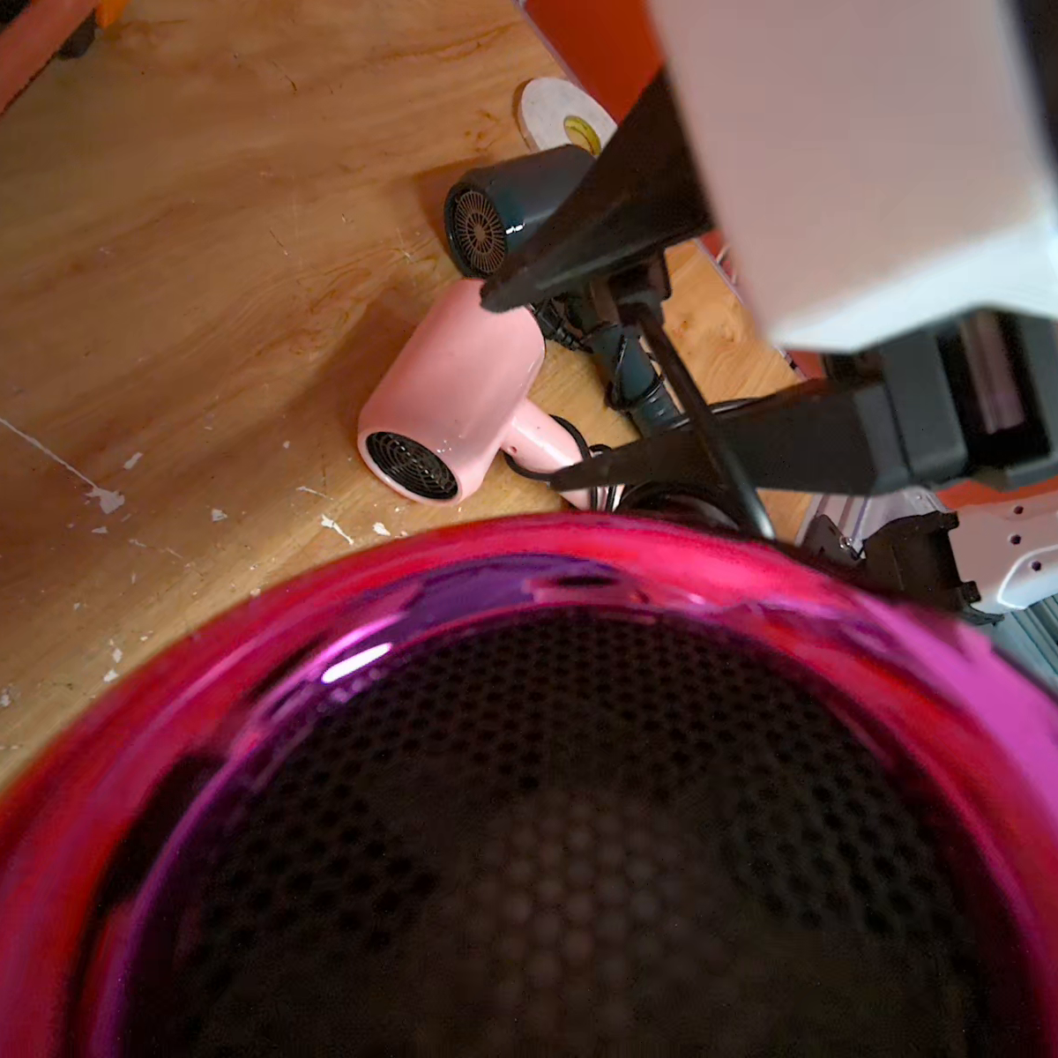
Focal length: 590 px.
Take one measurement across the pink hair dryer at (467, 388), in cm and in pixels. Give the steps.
Physical size ~ 11.3 cm
Endpoints: (358, 425), (541, 364)
Size in the image = sqrt((541 - 358)**2 + (425 - 364)**2) = 193 px
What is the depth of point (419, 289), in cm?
41.1
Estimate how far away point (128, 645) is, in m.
0.26
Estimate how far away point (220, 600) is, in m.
0.29
